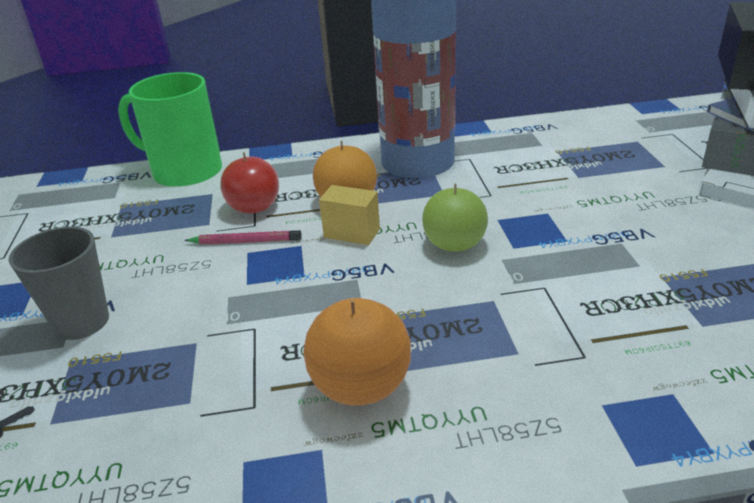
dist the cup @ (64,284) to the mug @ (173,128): 0.269 m
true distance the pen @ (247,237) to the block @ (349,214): 0.109 m
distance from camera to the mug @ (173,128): 0.748 m
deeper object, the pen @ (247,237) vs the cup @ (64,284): the pen
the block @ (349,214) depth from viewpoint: 0.653 m
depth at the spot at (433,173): 0.772 m
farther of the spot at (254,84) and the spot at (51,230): the spot at (254,84)
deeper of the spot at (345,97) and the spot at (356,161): the spot at (345,97)
